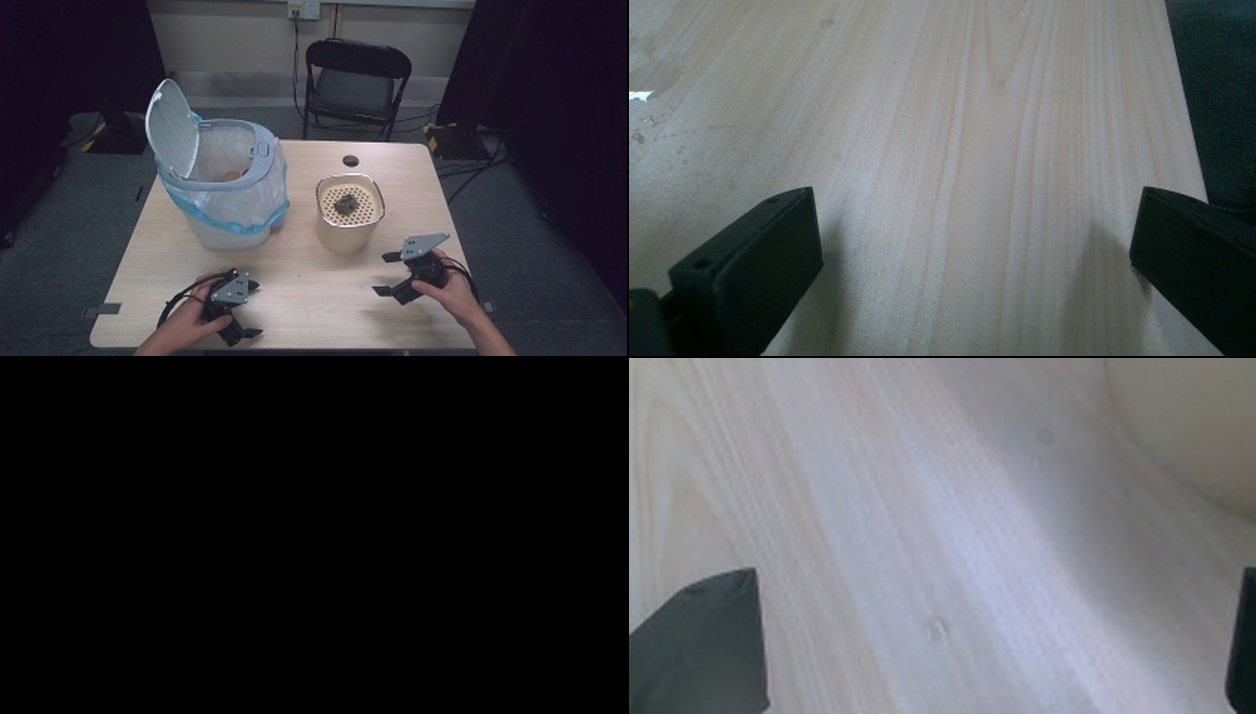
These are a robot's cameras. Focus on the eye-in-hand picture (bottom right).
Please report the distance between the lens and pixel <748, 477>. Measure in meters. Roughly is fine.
Roughly 0.19 meters
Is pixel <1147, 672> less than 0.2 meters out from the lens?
Yes
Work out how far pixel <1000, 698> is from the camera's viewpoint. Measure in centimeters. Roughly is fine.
Roughly 15 centimeters
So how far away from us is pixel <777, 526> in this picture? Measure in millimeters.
Roughly 184 millimeters
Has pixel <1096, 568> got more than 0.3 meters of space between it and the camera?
No
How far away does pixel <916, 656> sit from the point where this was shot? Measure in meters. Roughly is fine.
Roughly 0.16 meters
